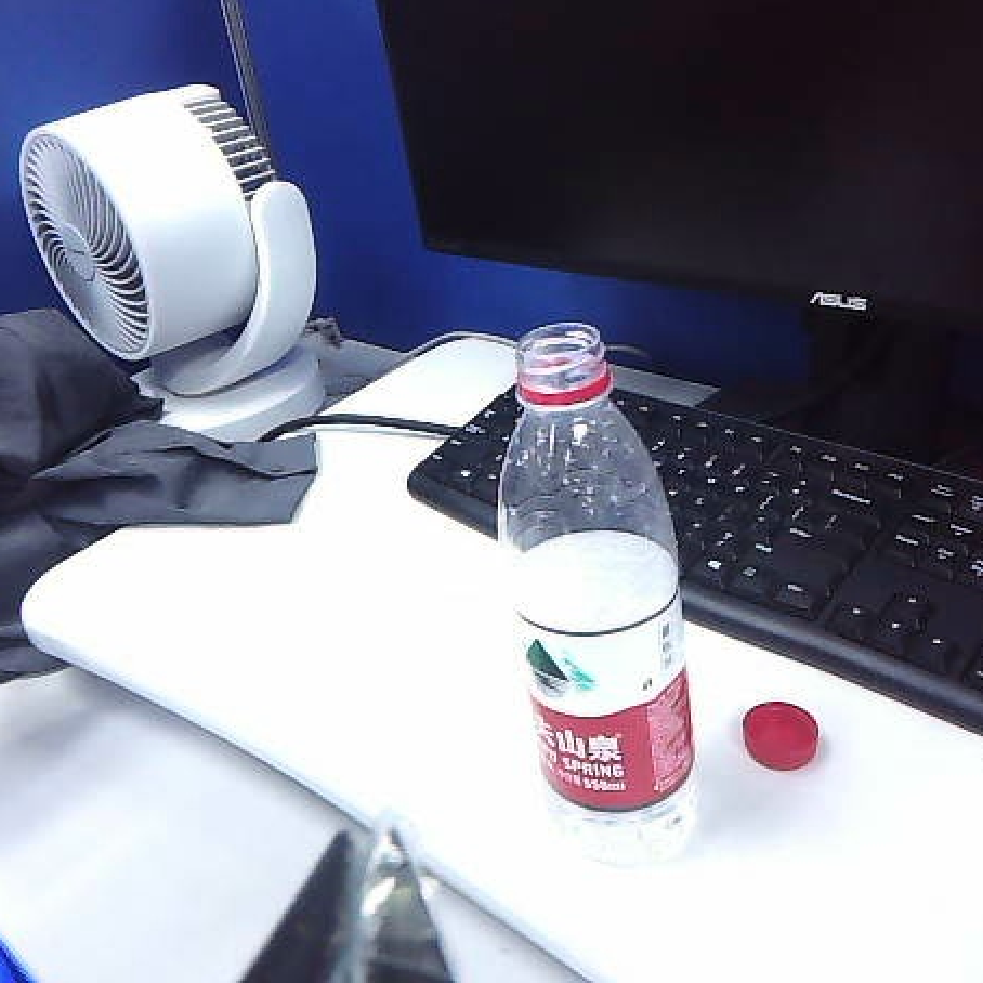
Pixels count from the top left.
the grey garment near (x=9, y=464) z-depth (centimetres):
66.9
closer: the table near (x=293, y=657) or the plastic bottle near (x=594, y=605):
plastic bottle
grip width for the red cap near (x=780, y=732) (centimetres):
3.2
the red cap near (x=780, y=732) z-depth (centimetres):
44.3
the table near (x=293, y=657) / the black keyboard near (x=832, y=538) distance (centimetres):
30.1
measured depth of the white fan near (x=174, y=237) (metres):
0.733
